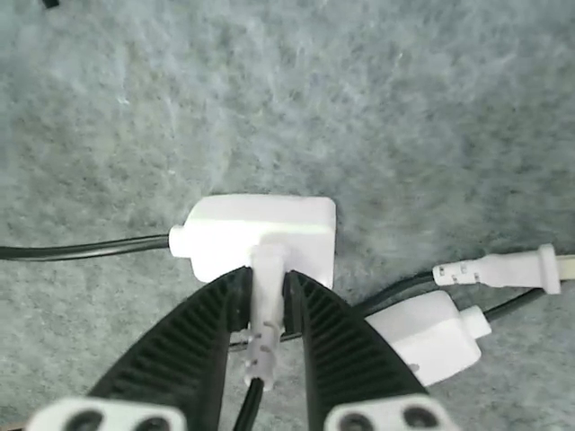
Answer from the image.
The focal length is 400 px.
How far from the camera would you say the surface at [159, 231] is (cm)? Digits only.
15.2

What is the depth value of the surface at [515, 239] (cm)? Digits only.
14.0

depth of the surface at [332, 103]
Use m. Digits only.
0.121

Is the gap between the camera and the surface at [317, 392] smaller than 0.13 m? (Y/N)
Y.

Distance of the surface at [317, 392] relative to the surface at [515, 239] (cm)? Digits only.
9.6

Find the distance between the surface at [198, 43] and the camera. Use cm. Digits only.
11.5

